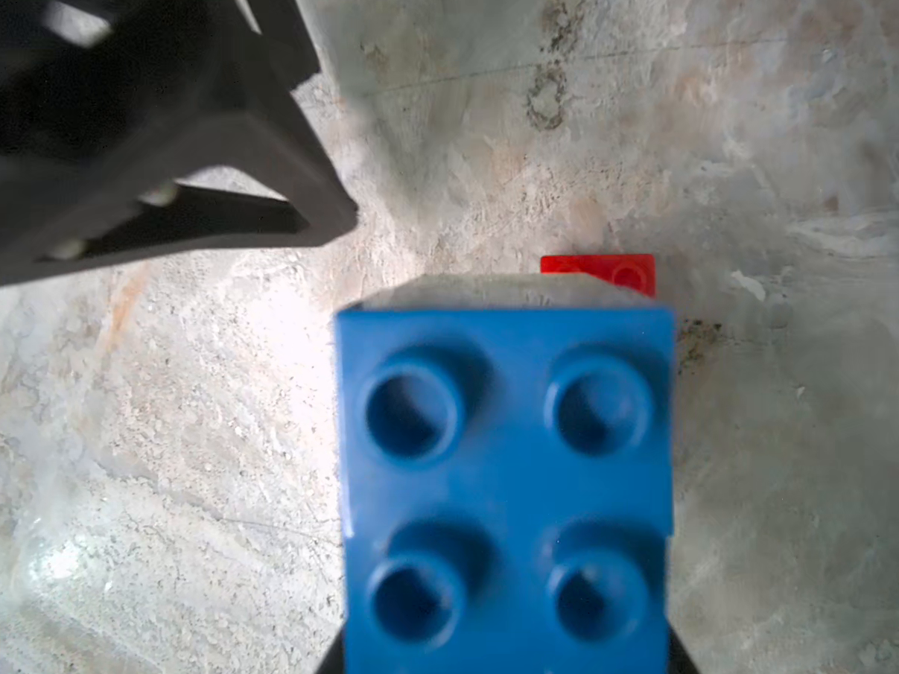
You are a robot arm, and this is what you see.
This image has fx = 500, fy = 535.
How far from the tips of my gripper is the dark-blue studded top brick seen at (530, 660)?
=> Approximately 39 mm.
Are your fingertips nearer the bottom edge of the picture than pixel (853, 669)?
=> No.
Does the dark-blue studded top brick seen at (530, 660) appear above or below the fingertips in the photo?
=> Below.
